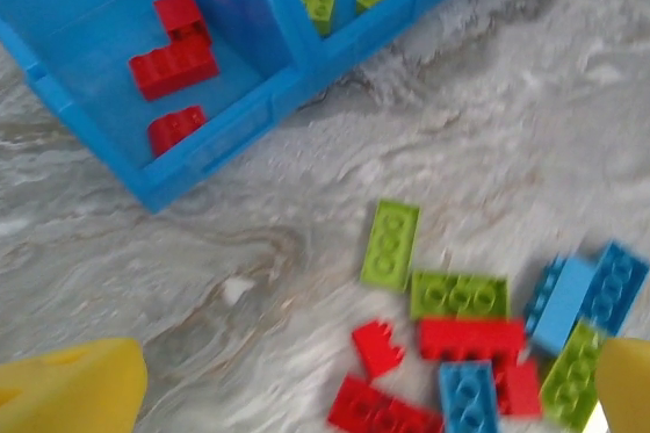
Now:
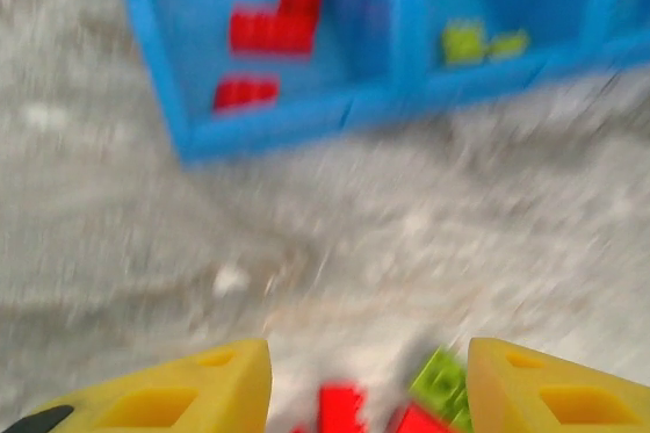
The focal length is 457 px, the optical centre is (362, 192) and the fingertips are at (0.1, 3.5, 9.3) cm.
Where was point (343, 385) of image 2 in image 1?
[368, 324]
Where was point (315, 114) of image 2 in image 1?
[244, 119]
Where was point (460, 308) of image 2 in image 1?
[438, 222]
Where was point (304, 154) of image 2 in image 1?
[251, 156]
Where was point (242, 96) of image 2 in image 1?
[175, 134]
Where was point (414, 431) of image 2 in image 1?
[434, 337]
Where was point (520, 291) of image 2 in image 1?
[481, 188]
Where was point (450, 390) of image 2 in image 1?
[442, 297]
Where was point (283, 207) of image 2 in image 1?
[254, 207]
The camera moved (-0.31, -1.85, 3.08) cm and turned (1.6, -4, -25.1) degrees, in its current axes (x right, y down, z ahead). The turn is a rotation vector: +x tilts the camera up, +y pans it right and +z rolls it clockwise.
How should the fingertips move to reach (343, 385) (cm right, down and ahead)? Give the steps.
In image 1: (368, 324)
Lens distortion: small
Corrected for the turn = (368, 324) rotated by (-1.6, 4, 25.1) degrees = (339, 334)
Disparity in y = 334 - 385 = -51 px
Pixels from centre = 334 - 192 = 142 px
Depth = (focal length × move down - pixels from centre × move ahead) / disparity = (457 × (-1.85) - 142 × 3.08) / (-51) = (-845.45 - 437.36) / (-51) = -1282.81 / (-51) = 25.2 cm
Right of the camera = (x - centre x) × depth / focal length = (343 - 362) × 25.2 / 457 = -1.0 cm
Down from the camera = (y - centre y) × depth / focal length = (385 - 192) × 25.2 / 457 = 10.6 cm
Offset = (right, down, depth) - fingertips = (-1.0, 10.6, 25.2) - (0.1, 3.5, 9.3) = (-1.1, 7.1, 15.9) cm
Would closing now pinch that exact spot? no
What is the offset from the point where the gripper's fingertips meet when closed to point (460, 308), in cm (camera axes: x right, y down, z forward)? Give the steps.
In image 1: (438, 222)
Lens distortion: small
Corrected for the turn = (438, 222) rotated by (-1.6, 4, 25.1) degrees = (447, 272)
Disparity in y = 272 - 308 = -36 px
Pixels from centre = 272 - 192 = 80 px
Depth = (focal length × move down - pixels from centre × move ahead) / disparity = (457 × (-1.85) - 80 × 3.08) / (-36) = (-845.45 - 246.4) / (-36) = -1091.85 / (-36) = 30.3 cm
Right of the camera = (x - centre x) × depth / focal length = (460 - 362) × 30.3 / 457 = 6.5 cm
Down from the camera = (y - centre y) × depth / focal length = (308 - 192) × 30.3 / 457 = 7.7 cm
Offset = (right, down, depth) - fingertips = (6.5, 7.7, 30.3) - (0.1, 3.5, 9.3) = (6.4, 4.2, 21.0) cm
Would closing now pinch that exact spot? no
